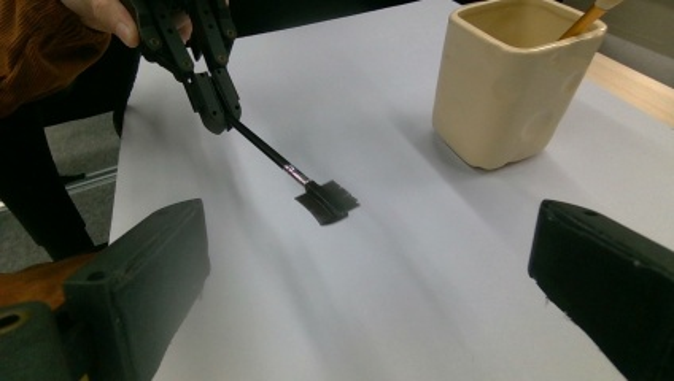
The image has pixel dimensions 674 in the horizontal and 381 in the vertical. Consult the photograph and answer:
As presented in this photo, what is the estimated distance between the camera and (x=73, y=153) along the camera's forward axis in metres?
1.501

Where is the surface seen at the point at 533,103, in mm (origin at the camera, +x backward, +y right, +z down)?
(-243, 139, -61)

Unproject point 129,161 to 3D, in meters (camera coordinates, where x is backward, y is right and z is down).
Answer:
(-0.336, -0.202, -0.028)

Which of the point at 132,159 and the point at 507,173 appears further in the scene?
the point at 132,159

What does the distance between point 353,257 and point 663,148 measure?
0.291 meters

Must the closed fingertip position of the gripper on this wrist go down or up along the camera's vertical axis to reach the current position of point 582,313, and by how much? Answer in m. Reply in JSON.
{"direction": "down", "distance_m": 0.021}

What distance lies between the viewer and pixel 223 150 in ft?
1.109

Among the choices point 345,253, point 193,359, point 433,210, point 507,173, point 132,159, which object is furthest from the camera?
point 132,159

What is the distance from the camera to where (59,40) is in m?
0.276

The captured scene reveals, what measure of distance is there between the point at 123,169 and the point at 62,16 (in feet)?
0.430

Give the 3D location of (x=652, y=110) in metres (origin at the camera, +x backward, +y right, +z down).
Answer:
(-0.368, 0.339, -0.085)

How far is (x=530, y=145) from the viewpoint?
281mm

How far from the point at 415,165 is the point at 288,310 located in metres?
0.164

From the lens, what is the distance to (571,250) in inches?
3.01

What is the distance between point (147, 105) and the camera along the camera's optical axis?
15.92 inches

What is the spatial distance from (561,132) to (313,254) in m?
0.259

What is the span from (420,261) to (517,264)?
2.57 inches

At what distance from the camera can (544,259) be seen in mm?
84

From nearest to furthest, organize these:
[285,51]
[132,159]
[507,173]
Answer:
1. [507,173]
2. [132,159]
3. [285,51]

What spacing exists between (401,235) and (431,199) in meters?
0.045

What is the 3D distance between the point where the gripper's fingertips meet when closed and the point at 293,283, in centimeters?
14.3

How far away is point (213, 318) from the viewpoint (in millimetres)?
224

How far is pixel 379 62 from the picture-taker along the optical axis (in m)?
0.436

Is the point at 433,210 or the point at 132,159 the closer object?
the point at 433,210

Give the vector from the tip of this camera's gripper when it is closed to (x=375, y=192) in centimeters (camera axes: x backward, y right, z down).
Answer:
(-17.6, 2.4, -0.4)

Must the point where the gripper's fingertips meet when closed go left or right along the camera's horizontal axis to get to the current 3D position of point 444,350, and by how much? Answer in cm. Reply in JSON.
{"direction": "right", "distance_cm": 5.4}

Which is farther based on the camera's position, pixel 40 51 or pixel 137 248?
pixel 40 51
